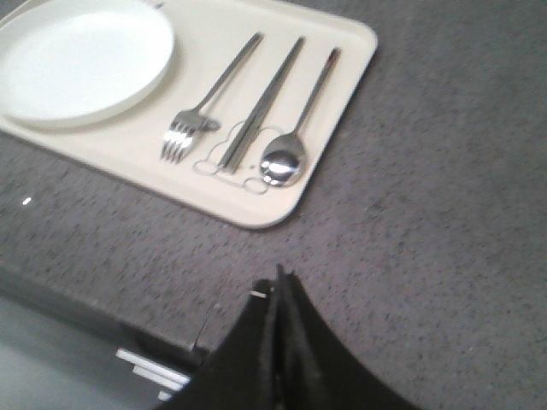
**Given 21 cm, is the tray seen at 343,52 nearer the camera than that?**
No.

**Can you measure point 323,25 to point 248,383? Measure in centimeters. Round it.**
Approx. 45 cm.

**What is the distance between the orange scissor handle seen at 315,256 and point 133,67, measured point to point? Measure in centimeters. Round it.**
Not found.

